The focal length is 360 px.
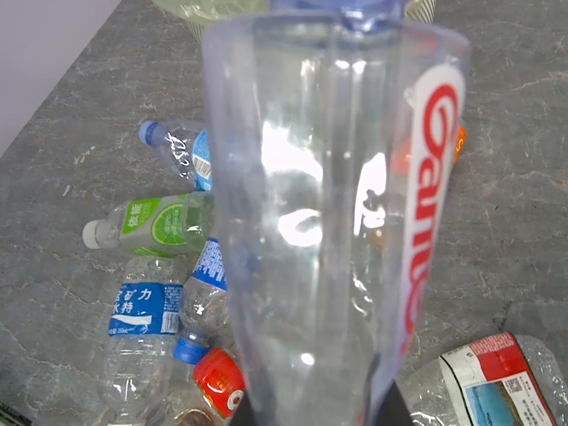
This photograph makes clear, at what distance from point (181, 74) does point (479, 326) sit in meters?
0.539

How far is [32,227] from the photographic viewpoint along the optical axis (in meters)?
0.547

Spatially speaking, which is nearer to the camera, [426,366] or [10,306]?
[426,366]

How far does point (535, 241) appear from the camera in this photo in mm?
353

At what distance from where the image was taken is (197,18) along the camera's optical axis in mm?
224

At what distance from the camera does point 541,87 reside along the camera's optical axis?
0.414 meters

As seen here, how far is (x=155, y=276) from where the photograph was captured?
0.394 meters

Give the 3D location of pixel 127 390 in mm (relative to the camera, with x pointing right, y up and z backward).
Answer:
(-139, -149, -358)

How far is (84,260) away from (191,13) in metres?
0.384

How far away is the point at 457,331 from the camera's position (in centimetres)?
34.6

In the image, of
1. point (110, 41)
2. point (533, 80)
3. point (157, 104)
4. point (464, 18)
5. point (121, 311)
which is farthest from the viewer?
point (110, 41)

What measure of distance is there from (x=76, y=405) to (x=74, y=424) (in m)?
0.016

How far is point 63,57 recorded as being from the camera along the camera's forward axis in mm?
684

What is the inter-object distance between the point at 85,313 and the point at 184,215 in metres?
0.176

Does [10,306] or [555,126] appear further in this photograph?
[10,306]

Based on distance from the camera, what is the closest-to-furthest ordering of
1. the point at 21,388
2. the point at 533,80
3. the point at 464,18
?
the point at 533,80 → the point at 21,388 → the point at 464,18

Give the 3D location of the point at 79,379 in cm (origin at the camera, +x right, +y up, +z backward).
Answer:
(-22.2, -16.9, -43.9)

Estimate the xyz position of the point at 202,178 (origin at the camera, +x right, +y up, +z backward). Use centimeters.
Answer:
(-9.6, 4.1, -44.2)

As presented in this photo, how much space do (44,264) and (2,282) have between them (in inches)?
2.33

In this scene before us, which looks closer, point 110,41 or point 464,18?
point 464,18

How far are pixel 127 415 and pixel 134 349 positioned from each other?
50 millimetres

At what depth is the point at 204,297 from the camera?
374mm

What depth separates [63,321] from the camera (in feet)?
1.552
